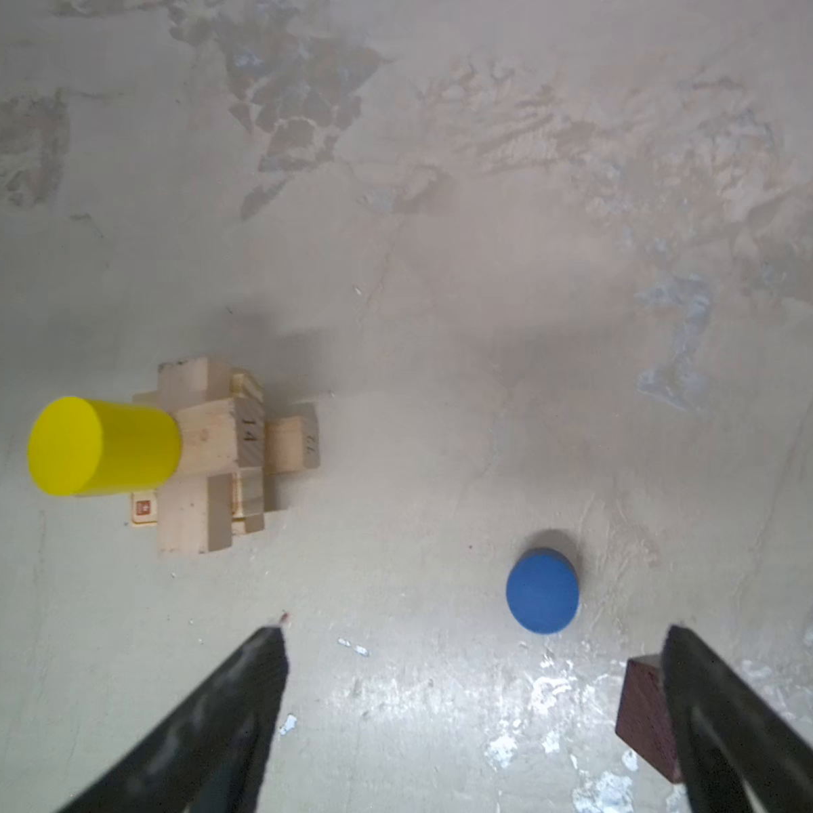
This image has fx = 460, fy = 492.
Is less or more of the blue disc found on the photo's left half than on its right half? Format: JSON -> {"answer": "less"}
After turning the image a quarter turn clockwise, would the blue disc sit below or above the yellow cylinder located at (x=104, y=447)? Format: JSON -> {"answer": "below"}
